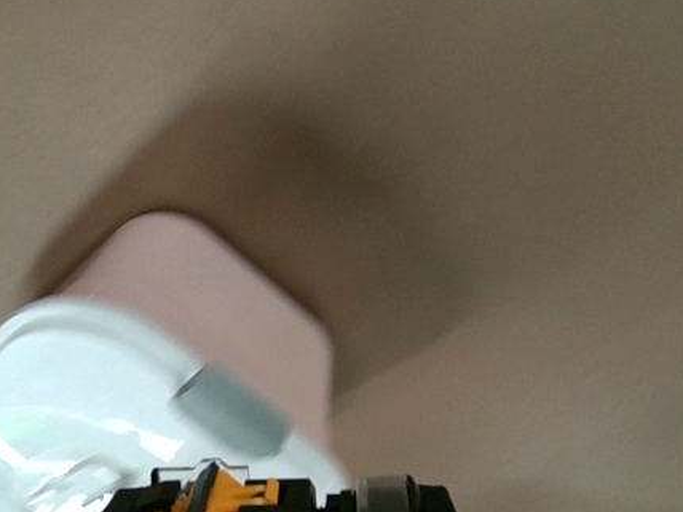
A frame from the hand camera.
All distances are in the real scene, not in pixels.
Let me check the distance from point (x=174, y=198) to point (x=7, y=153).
It's about 12.3 cm.

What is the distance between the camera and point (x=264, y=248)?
Estimated at 45.4 cm.

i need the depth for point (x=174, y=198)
It's 43.7 cm away.

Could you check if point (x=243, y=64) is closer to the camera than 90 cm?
Yes

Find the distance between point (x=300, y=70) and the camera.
Approximately 37.3 cm.

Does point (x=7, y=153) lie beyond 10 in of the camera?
Yes

